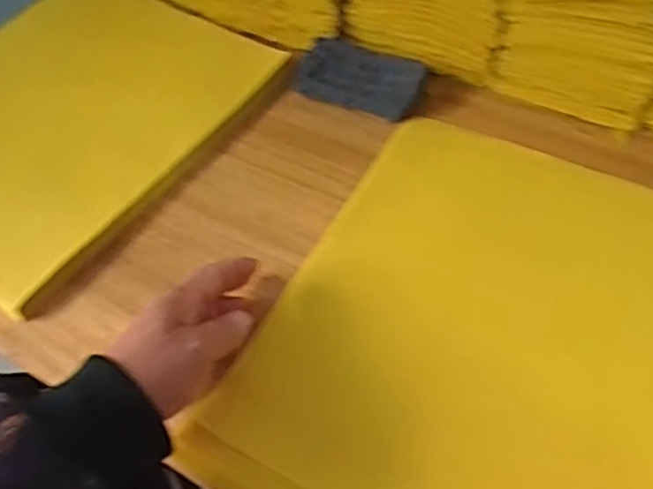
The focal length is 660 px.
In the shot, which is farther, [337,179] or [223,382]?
[337,179]

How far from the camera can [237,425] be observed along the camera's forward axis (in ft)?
1.308

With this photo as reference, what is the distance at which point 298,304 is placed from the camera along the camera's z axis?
441 millimetres

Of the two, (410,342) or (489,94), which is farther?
(489,94)

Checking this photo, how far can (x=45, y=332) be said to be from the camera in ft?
1.526

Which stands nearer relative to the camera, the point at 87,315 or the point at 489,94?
the point at 87,315

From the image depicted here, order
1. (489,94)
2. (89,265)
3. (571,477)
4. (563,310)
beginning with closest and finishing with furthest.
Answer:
(571,477) < (563,310) < (89,265) < (489,94)

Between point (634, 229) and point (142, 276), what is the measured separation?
0.348 meters

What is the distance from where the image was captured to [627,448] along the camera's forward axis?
0.383 meters

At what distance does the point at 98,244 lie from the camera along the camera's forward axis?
1.591 ft

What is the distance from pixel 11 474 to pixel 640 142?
463 mm

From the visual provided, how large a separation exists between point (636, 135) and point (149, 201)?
0.377m

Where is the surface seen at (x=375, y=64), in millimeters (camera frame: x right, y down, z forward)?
(41, -148, 545)

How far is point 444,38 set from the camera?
20.90 inches

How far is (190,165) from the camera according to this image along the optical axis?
526mm

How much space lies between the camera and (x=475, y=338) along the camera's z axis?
17.07 inches

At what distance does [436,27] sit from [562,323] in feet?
0.834

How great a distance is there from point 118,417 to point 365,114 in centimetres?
32.0

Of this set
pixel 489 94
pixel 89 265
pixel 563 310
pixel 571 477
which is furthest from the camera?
pixel 489 94

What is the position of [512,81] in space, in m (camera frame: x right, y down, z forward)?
(0.149, -0.131, 0.524)

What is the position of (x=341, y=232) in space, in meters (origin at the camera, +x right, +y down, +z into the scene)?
(0.011, -0.008, 0.469)

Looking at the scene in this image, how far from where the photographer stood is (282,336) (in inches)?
16.92

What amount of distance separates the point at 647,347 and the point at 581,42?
21.9 cm
